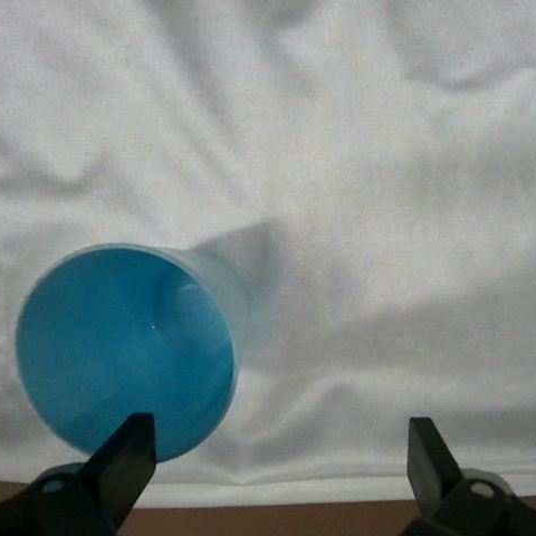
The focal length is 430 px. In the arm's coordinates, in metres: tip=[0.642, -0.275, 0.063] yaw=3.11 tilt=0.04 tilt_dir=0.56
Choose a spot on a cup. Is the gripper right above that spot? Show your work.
Cup: at (128, 353)
Going straight down, the gripper lands at: (293, 381)
Error right in the image ≈ -0.073 m
Error up in the image ≈ 0.023 m
Image right, in the arm's axes = (cos(yaw), sin(yaw)) = (cos(3.11), sin(3.11)) = (-1.000, 0.032)
Image up, in the arm's axes = (-sin(yaw), cos(yaw)) = (-0.032, -1.000)
Move = error right · image right + error up · image up = -0.073 · (-1.000, 0.032) + 0.023 · (-0.032, -1.000) = (0.072, -0.025) m
Goal = tip + move = (0.642, -0.275) + (0.072, -0.025) = (0.714, -0.300) m
Distance to move = √(0.072² + (-0.025)²) = 0.076 m
Lined up (within 0.02 m)? 0.076 ≥ 0.02, so no
